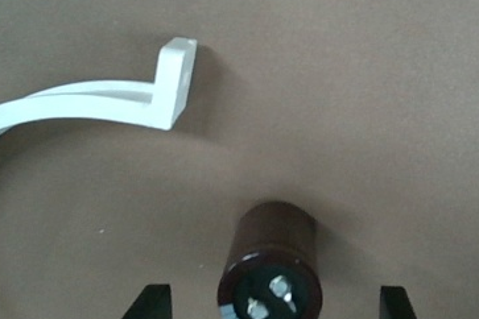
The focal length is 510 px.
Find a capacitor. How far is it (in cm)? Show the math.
Position in the image: (268, 291)
Opposite edges: (223, 274), (316, 274)
Span in pixels = 316 - 223 = 93 px
Real span ≈ 2.5 cm
Distance from the camera = focal length * real span / span in pixels = 510 * 2.5 / 93 = 13.7 cm
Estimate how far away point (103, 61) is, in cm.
17.1
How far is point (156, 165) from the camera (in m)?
0.18
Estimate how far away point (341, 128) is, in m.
0.18
